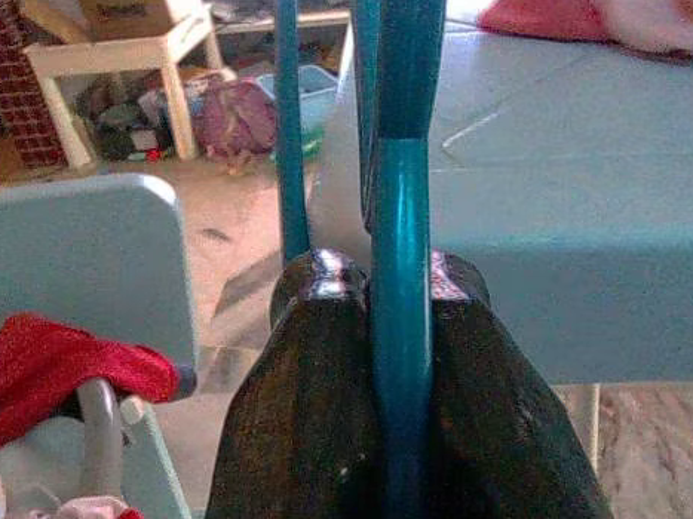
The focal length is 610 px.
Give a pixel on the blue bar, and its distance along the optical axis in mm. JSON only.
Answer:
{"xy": [399, 232], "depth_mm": 70}

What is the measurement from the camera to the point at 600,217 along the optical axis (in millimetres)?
128

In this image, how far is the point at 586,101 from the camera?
192mm

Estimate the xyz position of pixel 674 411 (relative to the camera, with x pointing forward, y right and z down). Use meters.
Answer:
(1.003, 0.541, 0.250)

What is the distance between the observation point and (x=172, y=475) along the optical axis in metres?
0.557

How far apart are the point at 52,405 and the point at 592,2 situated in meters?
0.324

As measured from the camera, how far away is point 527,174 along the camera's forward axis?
15.3 centimetres

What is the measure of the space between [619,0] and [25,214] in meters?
0.363

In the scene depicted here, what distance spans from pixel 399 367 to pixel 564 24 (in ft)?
0.703

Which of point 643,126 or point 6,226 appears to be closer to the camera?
point 643,126

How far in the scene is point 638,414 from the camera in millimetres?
1006

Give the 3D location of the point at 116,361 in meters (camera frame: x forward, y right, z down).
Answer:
(0.349, -0.133, 0.059)

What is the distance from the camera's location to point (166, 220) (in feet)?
1.366

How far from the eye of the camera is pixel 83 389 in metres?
0.324

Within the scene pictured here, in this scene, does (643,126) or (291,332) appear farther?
(643,126)

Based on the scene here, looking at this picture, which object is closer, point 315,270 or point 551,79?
point 315,270

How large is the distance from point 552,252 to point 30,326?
1.085 ft

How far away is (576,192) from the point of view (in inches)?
5.50
